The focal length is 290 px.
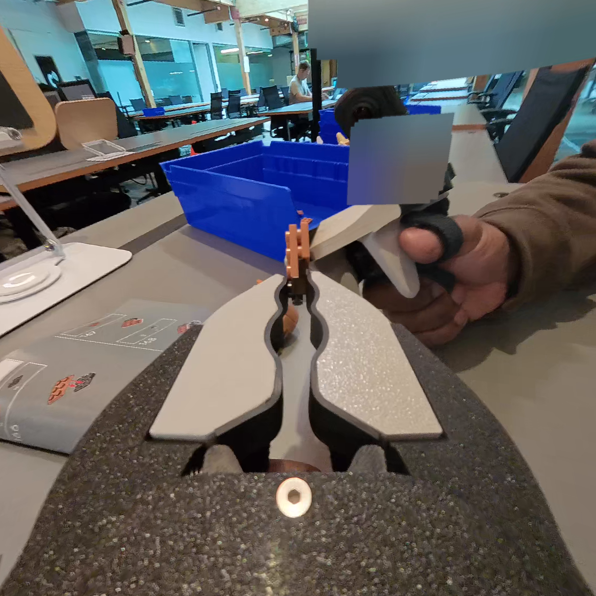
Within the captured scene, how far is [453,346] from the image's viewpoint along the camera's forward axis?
249 millimetres

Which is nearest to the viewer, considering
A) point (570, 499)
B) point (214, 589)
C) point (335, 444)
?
point (214, 589)

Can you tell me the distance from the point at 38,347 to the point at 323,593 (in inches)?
11.27

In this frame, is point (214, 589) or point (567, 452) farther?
point (567, 452)

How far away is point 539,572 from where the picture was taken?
0.045 meters

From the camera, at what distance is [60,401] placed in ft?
0.607

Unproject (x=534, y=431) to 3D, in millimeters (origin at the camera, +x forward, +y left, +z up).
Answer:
(185, -150, -85)

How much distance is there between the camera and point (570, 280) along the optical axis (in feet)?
0.847

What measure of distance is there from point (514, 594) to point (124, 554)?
0.056m

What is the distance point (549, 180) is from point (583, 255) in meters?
0.093

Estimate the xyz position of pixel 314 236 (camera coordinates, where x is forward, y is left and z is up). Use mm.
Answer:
(144, -8, 30)

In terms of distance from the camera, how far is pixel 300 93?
429.1 centimetres

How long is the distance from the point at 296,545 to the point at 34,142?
558 mm

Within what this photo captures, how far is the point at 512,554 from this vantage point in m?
0.043

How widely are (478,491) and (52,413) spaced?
0.229 meters

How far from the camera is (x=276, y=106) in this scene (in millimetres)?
4365

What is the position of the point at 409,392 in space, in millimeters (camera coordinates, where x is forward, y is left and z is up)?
(73, -28, -23)

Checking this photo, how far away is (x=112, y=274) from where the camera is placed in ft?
1.294

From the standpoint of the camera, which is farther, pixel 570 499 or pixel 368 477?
pixel 570 499

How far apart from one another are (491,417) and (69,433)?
0.221 meters

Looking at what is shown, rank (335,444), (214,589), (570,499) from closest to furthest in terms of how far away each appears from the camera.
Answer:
1. (214,589)
2. (335,444)
3. (570,499)

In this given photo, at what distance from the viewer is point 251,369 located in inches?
3.12
